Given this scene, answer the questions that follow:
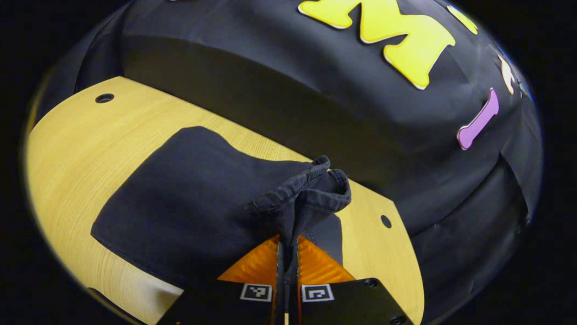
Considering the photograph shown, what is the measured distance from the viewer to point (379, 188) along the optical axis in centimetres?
50.7

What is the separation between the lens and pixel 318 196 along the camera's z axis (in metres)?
0.132

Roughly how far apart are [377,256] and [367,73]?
0.457 m

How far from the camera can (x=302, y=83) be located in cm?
31.6

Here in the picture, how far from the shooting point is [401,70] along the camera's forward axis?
0.886 ft

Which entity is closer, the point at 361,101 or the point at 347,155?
the point at 361,101

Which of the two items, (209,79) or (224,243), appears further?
(209,79)

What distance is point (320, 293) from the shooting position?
5.8 cm

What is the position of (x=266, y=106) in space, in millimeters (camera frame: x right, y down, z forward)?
(-49, -139, 362)

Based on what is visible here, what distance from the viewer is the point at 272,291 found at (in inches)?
2.44

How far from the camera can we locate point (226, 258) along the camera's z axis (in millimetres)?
127

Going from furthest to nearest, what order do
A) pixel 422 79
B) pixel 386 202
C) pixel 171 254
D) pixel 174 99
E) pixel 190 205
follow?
1. pixel 386 202
2. pixel 174 99
3. pixel 422 79
4. pixel 190 205
5. pixel 171 254

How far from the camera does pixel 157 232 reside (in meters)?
0.114

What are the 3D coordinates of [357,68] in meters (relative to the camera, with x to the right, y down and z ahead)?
(0.138, -0.219, 0.287)

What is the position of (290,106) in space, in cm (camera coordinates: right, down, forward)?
(0.5, -13.7, 35.6)

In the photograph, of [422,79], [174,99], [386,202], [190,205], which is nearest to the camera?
[190,205]

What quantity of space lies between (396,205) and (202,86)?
75.3 centimetres

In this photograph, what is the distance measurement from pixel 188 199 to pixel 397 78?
1.461ft

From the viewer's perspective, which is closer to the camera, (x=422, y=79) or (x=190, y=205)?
(x=190, y=205)

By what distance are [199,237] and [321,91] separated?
13.58 inches

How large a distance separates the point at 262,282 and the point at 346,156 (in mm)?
409

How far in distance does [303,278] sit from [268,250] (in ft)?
0.131

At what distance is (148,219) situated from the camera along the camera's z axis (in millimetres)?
118
